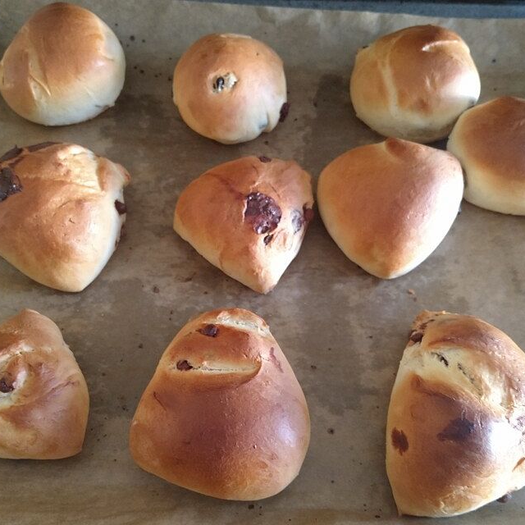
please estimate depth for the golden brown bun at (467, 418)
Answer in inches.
15.1in

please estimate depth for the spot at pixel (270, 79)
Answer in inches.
19.5in

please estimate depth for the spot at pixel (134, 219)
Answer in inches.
19.1in

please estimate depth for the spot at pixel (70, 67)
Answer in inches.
19.4in

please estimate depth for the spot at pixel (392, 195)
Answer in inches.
17.7in

